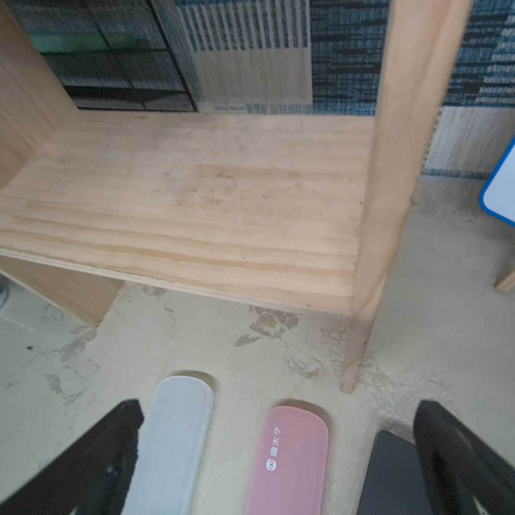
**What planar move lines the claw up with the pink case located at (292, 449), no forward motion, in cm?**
Roughly 1.5 cm to the right and 24.5 cm down.

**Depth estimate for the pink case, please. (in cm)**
It's roughly 33.0 cm from the lens.

